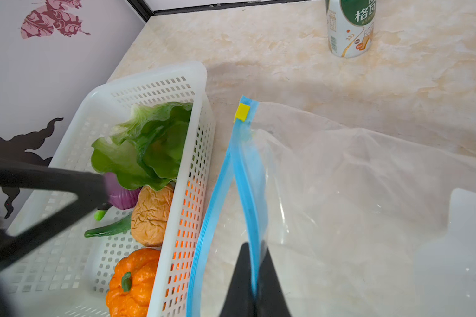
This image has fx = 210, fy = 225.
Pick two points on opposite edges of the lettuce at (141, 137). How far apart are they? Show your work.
Actual span ≈ 11.7 cm
Opposite edges: (138, 187), (143, 105)
Span in pixels = √((143 - 138)² + (187 - 105)²) = 82 px
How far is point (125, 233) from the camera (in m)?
0.354
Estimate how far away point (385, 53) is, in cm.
32.8
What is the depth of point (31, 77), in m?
0.522
